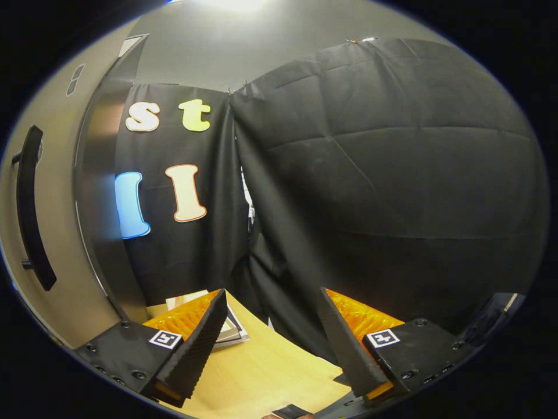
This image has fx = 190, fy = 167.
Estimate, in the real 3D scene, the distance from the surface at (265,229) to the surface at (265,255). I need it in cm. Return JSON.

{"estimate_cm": 17}

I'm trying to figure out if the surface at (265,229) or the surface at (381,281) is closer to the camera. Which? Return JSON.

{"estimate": "surface at (381,281)"}

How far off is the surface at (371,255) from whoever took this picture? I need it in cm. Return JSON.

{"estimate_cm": 53}

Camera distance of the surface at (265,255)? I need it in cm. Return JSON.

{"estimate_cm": 92}

